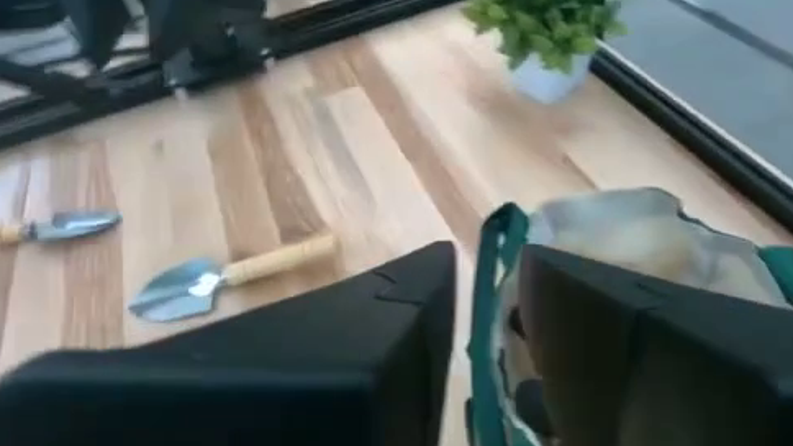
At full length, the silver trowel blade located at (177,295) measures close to 0.073 metres.
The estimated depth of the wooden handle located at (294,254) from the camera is 0.432 metres.
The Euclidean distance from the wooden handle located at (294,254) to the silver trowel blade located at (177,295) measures 0.094 metres.
